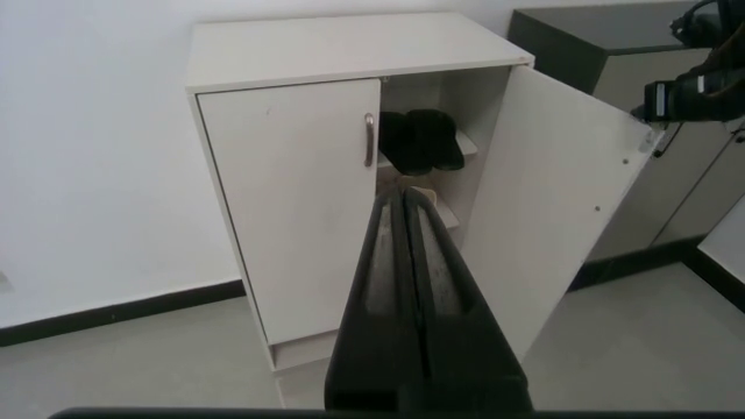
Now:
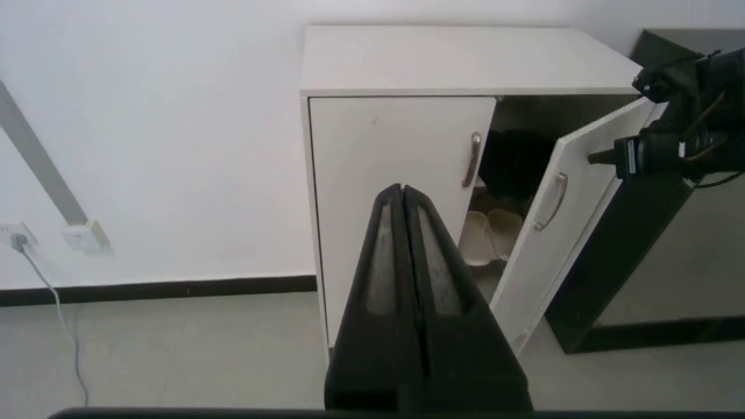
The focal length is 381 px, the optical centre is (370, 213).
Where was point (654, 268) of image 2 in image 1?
hidden
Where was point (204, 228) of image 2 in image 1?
[119, 247]
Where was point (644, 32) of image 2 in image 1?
[515, 12]
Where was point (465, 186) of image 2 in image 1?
[367, 166]
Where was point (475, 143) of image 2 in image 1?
[369, 124]
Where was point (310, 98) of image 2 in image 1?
[197, 95]
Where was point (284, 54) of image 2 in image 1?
[175, 55]
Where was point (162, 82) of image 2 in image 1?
[41, 94]
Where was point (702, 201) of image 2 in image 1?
hidden
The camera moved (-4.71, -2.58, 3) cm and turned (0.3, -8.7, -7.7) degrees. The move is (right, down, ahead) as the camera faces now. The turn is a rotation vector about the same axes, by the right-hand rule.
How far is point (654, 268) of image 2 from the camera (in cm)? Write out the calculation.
In image 1: hidden, so can't triangulate
Estimated depth ≈ 87.1 cm
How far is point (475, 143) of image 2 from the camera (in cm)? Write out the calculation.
In image 1: (369, 124)
Lens distortion: small
Corrected for the turn = (369, 124) rotated by (-0.3, 8.7, 7.7) degrees = (439, 130)
Parallax in x = 439 - 475 = -36 px
Pixels from centre = 439 - 370 = 69 px
Depth = (focal length * move right - pixels from centre * move ahead) / parallax = (381 * (-4.71) - 69 * 3) / (-36) = (-1794.51 - 207) / (-36) = -2001.51 / (-36) = 55.6 cm
